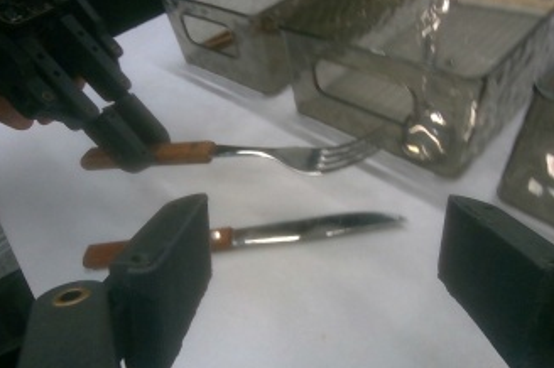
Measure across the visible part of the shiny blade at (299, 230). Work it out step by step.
Actual size ≈ 10.6 cm
Edge pixels: (233, 240), (400, 216)
Size in the image = sqrt((400 - 233)^2 + (240 - 216)^2) = 169 px
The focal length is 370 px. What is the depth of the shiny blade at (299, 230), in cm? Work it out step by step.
Depth = focal length * actual size / size in the image = 370 * 10.6 / 169 = 23.2 cm
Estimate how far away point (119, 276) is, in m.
0.07
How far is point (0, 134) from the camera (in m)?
0.37
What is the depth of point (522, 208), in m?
0.21
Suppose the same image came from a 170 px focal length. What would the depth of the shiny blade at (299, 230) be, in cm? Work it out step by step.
Depth = focal length * actual size / size in the image = 170 * 10.6 / 169 = 10.7 cm
